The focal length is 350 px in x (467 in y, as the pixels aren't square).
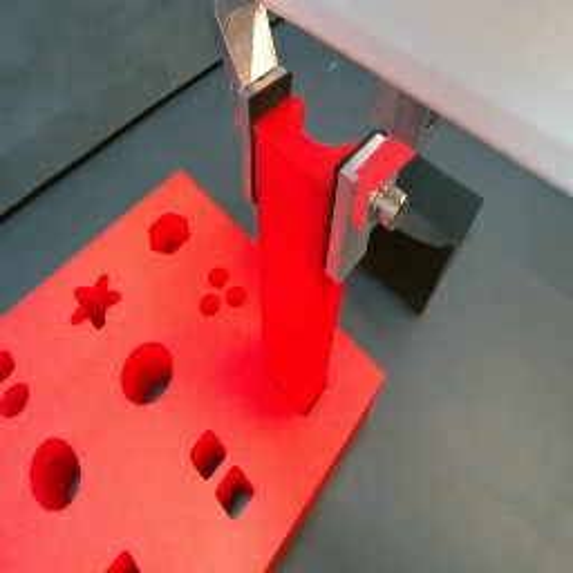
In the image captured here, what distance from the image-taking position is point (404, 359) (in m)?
0.300

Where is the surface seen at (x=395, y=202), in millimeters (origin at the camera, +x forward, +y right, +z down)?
(105, 34, -19)

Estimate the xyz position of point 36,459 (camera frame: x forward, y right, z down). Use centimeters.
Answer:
(21.9, -15.3, 8.1)

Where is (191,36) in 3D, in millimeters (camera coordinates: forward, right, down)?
(460, -117, -250)

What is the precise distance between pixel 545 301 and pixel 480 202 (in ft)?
0.300

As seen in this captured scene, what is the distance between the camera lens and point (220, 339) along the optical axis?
0.827 ft

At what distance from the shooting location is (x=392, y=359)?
0.300 metres

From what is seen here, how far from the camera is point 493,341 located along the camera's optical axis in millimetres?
309

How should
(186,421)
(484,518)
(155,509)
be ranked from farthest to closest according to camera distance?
(484,518) → (186,421) → (155,509)

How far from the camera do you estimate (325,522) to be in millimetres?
245

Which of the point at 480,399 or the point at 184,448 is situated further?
the point at 480,399

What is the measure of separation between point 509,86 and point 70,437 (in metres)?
0.256

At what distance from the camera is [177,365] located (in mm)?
243

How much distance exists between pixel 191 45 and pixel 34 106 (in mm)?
196

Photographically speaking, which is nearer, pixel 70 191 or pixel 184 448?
pixel 184 448

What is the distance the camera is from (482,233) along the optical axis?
363mm

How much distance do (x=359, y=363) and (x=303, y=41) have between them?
41.9 cm

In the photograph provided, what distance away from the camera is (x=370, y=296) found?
328 mm

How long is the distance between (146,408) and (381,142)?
192 millimetres

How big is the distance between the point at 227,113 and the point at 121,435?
0.325 meters

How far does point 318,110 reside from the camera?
17.67 inches

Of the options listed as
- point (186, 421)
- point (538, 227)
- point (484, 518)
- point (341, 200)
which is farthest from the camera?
point (538, 227)

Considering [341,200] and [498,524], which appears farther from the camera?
[498,524]
